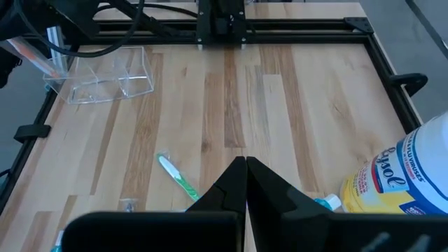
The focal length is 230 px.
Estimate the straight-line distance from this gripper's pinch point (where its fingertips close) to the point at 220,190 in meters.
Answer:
0.04

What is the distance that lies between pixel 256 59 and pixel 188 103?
7.96 inches

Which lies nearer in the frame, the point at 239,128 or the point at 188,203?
the point at 188,203

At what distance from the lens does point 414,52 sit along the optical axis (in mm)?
1834

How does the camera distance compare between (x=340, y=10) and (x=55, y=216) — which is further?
(x=340, y=10)

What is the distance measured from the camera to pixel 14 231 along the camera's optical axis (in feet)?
1.15

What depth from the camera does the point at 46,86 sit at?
49.6cm

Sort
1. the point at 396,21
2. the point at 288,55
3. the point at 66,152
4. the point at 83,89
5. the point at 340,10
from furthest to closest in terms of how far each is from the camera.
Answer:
the point at 396,21 > the point at 340,10 > the point at 288,55 > the point at 83,89 > the point at 66,152

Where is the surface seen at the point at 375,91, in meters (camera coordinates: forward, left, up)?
(0.497, -0.334, 0.079)

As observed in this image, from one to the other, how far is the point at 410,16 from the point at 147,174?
2.72m

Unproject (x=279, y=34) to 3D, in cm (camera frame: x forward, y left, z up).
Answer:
(57.1, -14.1, 23.3)

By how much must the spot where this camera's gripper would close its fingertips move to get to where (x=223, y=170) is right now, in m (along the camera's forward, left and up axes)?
(0.295, 0.011, -0.059)

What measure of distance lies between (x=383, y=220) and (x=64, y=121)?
21.44 inches

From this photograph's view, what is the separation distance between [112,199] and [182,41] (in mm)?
395

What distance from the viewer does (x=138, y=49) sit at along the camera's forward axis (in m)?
0.56

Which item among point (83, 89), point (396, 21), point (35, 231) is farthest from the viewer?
point (396, 21)

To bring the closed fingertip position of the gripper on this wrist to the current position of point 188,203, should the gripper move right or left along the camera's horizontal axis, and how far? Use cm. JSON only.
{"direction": "left", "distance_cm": 6.8}

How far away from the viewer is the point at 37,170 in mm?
402

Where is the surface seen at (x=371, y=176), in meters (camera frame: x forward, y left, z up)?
(0.295, -0.193, -0.065)

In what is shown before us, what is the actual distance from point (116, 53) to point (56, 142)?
25.4cm

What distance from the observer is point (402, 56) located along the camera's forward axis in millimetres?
1811

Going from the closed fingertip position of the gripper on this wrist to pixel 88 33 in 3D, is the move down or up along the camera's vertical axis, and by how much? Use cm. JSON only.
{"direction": "up", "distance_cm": 14.6}

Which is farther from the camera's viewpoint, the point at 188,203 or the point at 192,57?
the point at 192,57

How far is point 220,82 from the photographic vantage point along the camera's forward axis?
0.51m

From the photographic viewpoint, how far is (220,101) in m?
0.48

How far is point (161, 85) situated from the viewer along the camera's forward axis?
0.50m

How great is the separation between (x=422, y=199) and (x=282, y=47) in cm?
44.0
